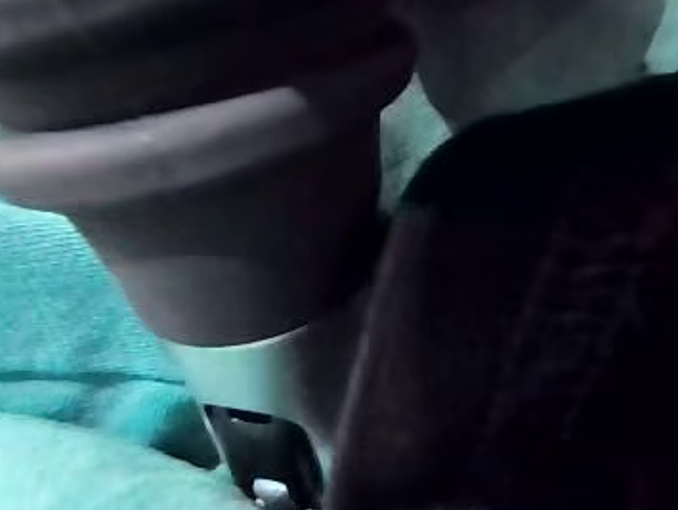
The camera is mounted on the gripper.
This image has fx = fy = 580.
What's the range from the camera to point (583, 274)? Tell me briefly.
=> Maybe 2.5 in.
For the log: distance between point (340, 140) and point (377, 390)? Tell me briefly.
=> 1.2 in
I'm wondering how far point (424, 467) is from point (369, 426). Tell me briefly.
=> Looks like 0.3 in.
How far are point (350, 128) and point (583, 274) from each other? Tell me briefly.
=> Approximately 1.2 in.
